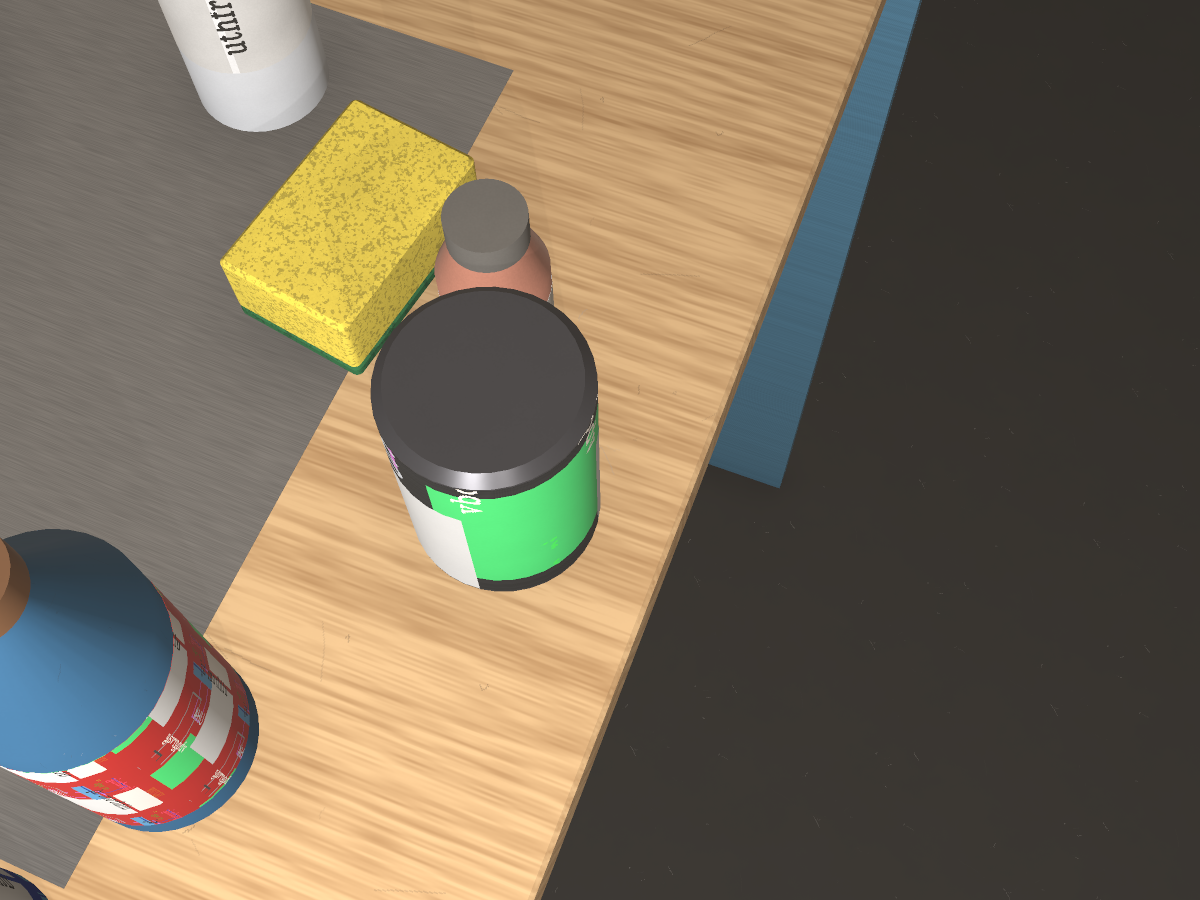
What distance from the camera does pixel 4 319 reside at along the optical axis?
1.915 ft

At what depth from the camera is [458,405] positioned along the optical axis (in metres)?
0.444

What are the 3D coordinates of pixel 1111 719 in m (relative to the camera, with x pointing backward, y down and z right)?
(-1.388, 0.270, 0.512)

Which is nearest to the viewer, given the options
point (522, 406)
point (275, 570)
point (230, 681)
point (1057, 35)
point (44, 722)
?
point (44, 722)

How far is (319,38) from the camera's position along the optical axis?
0.615m

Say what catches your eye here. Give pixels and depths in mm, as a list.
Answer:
- can [492, 434]: 439 mm

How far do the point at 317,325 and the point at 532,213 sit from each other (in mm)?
114

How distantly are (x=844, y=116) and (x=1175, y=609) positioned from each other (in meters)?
0.772

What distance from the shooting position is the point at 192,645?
1.429ft

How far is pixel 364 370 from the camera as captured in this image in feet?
1.873

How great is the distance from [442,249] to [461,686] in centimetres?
16.2

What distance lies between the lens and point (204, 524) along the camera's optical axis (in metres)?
0.545

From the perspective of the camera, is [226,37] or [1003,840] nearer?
[226,37]

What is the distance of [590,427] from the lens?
0.450 meters

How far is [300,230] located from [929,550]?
3.412 feet

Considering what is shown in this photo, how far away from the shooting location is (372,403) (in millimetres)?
448

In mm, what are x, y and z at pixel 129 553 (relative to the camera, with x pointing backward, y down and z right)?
(-541, 40, -183)

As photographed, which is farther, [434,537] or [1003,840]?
[1003,840]
